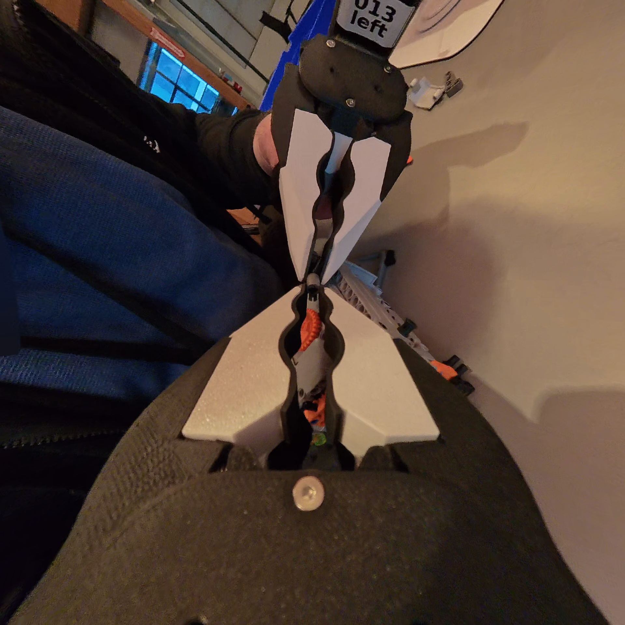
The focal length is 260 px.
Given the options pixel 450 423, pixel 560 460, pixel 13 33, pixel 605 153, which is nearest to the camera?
pixel 450 423

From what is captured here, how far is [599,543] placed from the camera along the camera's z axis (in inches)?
4.63

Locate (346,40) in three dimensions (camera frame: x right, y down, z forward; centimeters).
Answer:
(2.2, -17.8, 17.1)

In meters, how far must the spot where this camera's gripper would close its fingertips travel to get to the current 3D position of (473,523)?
0.12

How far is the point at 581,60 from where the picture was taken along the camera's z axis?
0.19m

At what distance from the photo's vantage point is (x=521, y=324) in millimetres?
167

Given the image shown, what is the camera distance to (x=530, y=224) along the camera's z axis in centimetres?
18.1

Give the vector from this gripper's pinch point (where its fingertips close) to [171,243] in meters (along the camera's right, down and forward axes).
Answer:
(-0.125, -0.046, 0.079)

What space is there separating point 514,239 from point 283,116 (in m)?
0.18

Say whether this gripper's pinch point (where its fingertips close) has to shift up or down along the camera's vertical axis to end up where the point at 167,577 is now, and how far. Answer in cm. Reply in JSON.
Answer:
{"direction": "down", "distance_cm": 5.5}

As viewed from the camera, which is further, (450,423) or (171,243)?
(171,243)

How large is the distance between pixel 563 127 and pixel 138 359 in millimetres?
354

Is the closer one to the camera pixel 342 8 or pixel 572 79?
pixel 342 8

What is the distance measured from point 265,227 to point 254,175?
5.73 inches

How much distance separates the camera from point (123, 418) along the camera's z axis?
0.644ft

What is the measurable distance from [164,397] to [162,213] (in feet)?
0.70

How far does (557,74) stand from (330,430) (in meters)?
0.31

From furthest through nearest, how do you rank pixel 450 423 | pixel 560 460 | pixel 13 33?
pixel 13 33
pixel 560 460
pixel 450 423

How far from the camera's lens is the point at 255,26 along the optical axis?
4.59 metres

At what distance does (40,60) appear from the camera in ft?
0.64

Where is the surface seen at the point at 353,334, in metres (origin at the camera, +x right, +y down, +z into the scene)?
(0.015, 0.008, 0.096)

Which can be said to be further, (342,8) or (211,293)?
(211,293)

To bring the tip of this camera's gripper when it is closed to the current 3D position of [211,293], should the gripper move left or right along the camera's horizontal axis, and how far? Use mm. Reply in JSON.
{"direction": "left", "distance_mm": 98}

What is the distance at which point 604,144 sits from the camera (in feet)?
0.53

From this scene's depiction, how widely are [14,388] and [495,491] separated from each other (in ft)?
0.80

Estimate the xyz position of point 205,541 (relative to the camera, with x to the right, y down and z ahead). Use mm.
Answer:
(-18, 38, 43)

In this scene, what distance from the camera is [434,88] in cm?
30.1
